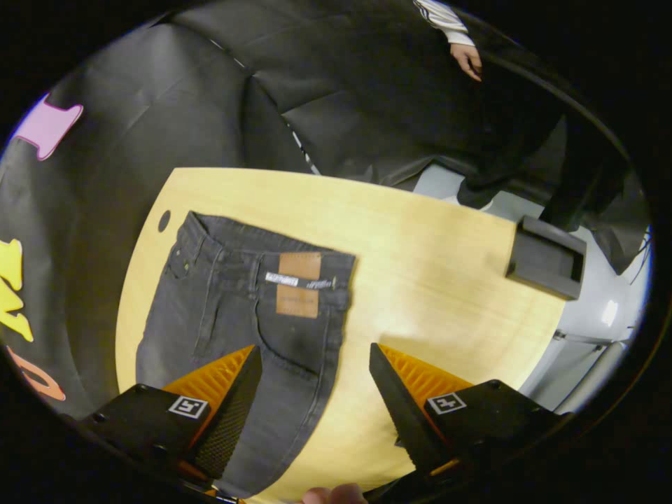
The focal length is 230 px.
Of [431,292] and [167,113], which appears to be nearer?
[431,292]

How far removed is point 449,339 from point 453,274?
58 millimetres

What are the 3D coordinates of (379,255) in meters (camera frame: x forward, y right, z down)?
(0.185, 0.036, 0.004)

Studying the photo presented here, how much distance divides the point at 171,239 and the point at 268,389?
0.329 meters

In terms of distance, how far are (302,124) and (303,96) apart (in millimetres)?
139

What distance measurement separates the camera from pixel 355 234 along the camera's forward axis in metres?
0.198

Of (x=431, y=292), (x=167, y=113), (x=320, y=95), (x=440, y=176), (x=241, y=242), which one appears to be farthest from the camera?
(x=440, y=176)

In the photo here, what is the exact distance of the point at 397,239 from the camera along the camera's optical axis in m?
0.183

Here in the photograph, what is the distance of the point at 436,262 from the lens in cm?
16.8

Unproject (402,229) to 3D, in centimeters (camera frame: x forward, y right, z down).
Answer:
(18.4, 5.7, -2.2)

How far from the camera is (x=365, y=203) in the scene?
0.202 m

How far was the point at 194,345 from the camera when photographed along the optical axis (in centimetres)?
21.1

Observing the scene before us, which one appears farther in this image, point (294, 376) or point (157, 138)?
point (157, 138)

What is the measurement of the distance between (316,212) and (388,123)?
74.4cm

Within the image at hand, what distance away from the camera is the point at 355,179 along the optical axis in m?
0.988

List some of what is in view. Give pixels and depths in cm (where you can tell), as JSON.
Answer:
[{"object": "waist", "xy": [255, 245], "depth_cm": 21.7}, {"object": "wooden table", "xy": [423, 266], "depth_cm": 17.0}, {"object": "black box", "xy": [546, 255]}]

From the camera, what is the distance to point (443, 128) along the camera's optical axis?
0.635 m

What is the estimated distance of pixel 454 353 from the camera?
0.142 meters
